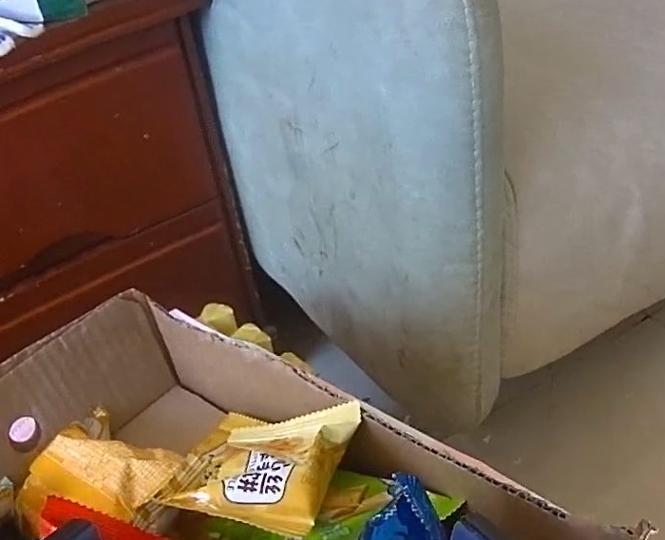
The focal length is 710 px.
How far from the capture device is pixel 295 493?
24.4 centimetres

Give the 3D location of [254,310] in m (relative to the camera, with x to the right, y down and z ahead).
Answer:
(-0.086, 0.045, 0.781)

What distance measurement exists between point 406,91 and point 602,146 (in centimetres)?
20.0

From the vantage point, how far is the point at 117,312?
1.206 feet

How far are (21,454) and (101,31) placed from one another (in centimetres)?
35.5

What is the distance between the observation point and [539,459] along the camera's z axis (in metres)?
0.71

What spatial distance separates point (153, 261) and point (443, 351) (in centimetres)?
31.7

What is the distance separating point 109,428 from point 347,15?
0.910ft

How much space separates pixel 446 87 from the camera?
38.6cm

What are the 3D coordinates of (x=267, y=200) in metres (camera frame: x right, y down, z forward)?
(-0.059, -0.064, 0.644)

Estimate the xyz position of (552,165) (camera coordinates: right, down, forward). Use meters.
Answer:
(0.157, -0.077, 0.490)

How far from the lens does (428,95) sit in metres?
0.39

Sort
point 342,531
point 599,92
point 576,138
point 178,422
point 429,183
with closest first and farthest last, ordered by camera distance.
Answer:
point 342,531, point 178,422, point 429,183, point 576,138, point 599,92

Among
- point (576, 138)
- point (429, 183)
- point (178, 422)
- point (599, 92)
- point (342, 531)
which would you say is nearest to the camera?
point (342, 531)

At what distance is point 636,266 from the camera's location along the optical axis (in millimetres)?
581

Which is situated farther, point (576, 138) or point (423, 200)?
point (576, 138)

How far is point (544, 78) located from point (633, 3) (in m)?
0.34

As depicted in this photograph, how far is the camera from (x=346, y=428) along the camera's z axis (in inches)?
11.19

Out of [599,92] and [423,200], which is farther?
[599,92]

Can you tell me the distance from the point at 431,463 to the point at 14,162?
1.490 feet

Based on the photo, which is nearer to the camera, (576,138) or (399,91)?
(399,91)

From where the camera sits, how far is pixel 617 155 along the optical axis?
1.708 feet

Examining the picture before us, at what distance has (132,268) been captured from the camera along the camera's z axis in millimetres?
668
